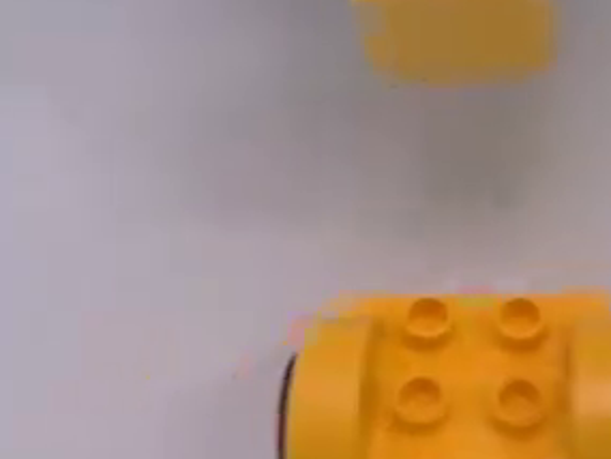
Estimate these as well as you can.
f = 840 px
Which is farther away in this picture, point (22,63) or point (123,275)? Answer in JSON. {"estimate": "point (22,63)"}
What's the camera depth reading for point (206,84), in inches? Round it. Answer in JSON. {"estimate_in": 9}
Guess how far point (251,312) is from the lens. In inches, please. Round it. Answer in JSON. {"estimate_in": 7}
